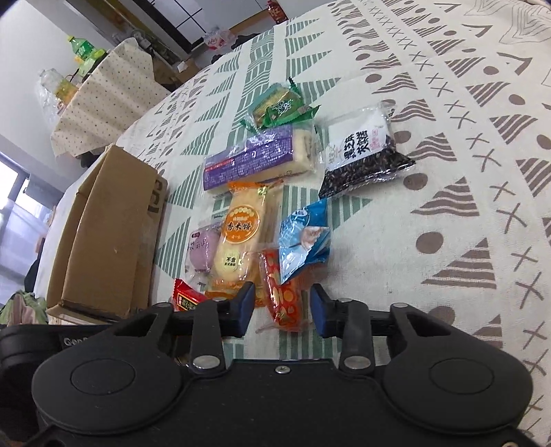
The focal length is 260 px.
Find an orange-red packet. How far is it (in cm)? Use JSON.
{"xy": [284, 299], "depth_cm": 14.8}
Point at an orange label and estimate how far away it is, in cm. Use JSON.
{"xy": [239, 241], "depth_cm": 18.0}
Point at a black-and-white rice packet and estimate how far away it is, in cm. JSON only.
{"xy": [362, 155], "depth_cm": 15.3}
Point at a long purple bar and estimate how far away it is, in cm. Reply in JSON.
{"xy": [255, 162], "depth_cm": 21.0}
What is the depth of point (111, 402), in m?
0.035
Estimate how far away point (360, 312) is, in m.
0.085
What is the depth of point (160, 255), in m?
0.267
